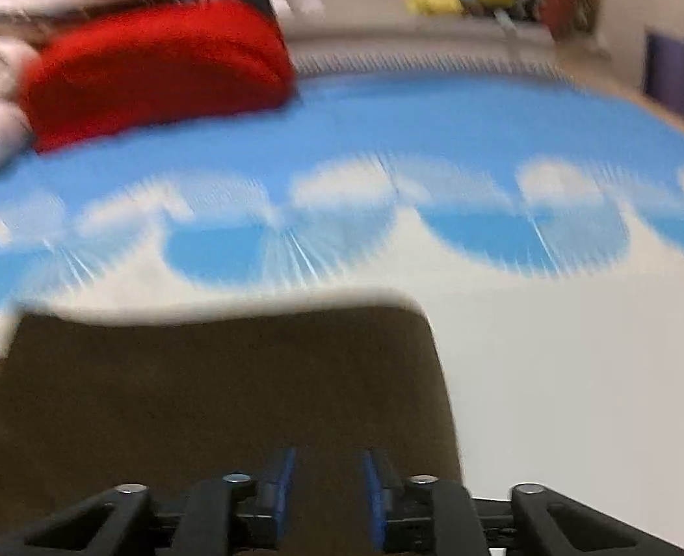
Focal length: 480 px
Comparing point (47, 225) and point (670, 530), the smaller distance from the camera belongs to point (670, 530).
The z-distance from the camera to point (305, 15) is 51.6 inches.
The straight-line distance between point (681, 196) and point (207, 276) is 28.0 inches.
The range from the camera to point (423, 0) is 50.1 inches.
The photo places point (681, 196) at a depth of 25.0 inches.
